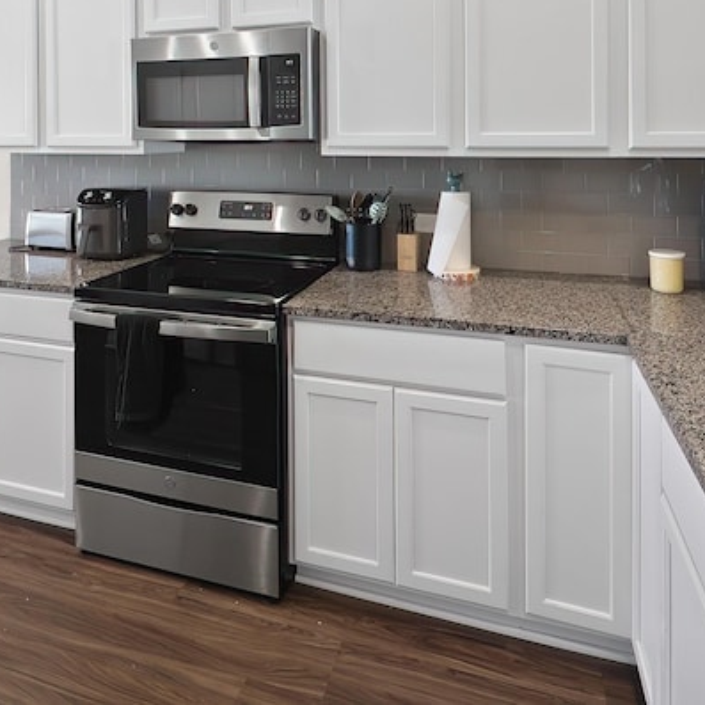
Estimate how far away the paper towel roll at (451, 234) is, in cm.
244.7
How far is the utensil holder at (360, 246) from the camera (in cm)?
261.5
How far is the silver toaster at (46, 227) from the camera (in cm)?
311.5
